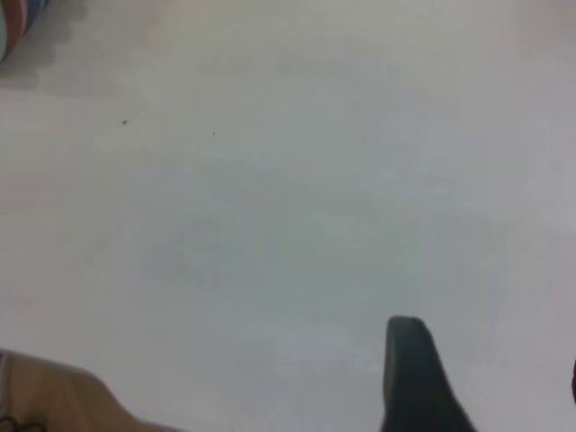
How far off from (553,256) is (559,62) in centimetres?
24.7

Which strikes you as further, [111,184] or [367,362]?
[111,184]

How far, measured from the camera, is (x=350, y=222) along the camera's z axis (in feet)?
1.63

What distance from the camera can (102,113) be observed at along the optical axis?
0.56 metres

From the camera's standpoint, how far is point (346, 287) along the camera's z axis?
1.526 feet

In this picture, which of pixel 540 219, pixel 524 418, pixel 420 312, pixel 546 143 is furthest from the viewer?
pixel 546 143

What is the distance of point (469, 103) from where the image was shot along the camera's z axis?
22.57 inches

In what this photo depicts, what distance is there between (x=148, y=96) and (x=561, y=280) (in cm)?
43.1

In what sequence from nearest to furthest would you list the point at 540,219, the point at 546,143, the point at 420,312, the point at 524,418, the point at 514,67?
the point at 524,418
the point at 420,312
the point at 540,219
the point at 546,143
the point at 514,67

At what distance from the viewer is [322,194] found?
1.684 ft

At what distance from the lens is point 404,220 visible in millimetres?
499

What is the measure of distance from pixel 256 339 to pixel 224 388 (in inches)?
1.75

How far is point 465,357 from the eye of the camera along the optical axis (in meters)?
0.43

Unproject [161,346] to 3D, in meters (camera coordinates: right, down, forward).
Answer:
(-0.097, 0.101, 0.439)

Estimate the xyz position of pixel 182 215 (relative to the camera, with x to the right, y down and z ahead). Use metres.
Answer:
(-0.092, -0.005, 0.500)

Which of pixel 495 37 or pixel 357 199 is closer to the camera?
pixel 357 199

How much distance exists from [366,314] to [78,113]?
351mm

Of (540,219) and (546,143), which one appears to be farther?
(546,143)

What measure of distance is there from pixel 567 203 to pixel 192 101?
378 mm

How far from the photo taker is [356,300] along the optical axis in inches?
18.09

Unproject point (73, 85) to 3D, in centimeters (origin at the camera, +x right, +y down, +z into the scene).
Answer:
(-22.1, -14.2, 58.2)

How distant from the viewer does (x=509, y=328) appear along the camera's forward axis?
0.45m

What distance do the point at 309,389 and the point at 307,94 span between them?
0.31 metres
